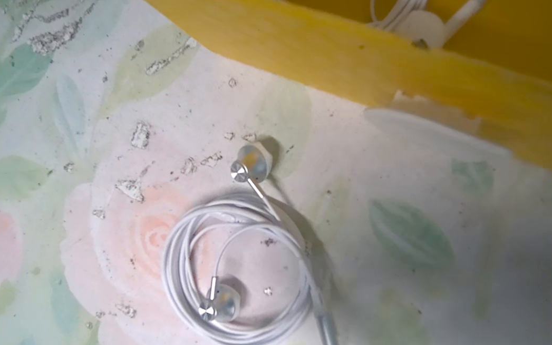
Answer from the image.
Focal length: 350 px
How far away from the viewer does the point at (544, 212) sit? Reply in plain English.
0.133 m.
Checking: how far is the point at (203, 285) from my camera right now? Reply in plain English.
The depth is 0.156 m.
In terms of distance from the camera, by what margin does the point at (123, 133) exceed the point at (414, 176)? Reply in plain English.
Roughly 0.025 m farther from the camera.
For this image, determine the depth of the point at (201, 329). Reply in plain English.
0.149 m from the camera.
